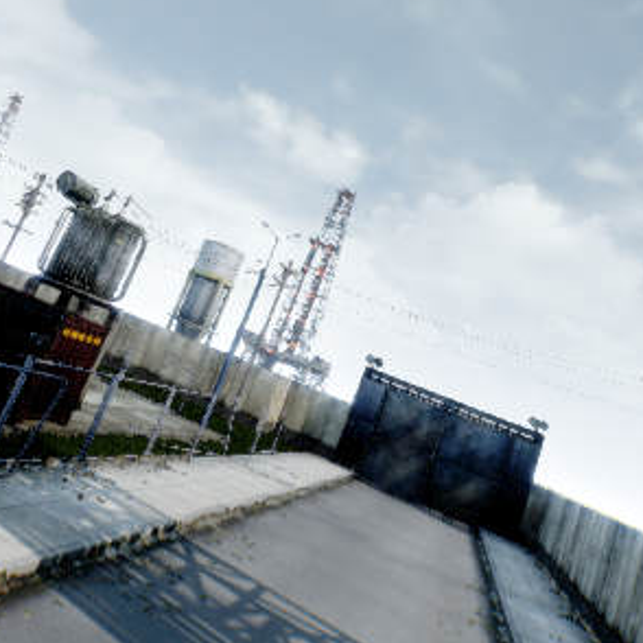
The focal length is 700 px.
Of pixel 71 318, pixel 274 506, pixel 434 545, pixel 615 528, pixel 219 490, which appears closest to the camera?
pixel 71 318

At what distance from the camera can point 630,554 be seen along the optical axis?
896 inches

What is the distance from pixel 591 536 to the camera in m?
28.7

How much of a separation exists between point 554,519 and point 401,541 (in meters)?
13.9

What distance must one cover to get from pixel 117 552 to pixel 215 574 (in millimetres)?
2127

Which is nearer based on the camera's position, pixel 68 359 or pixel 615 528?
pixel 68 359

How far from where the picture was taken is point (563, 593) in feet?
98.4

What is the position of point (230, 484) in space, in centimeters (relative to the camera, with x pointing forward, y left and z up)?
(2303, 292, -486)

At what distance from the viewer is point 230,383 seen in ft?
144

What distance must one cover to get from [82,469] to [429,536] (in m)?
19.2

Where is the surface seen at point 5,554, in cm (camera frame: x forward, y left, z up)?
(1027, 443, -313)

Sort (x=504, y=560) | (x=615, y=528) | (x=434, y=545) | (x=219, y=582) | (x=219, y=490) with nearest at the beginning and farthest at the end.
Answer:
1. (x=219, y=582)
2. (x=219, y=490)
3. (x=615, y=528)
4. (x=434, y=545)
5. (x=504, y=560)

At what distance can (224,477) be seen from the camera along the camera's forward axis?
23702mm

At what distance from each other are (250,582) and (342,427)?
3102 cm

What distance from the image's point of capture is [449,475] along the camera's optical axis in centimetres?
4419

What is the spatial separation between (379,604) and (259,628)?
5.54 m

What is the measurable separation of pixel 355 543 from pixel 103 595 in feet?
43.9

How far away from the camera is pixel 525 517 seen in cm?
4309

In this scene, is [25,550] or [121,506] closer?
[25,550]

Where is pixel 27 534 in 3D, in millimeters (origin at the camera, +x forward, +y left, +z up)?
(11347, 4572, -3175)

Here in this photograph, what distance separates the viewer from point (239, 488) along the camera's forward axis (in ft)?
75.2

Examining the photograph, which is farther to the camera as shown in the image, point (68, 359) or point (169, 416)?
point (169, 416)

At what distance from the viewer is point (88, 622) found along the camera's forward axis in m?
9.93
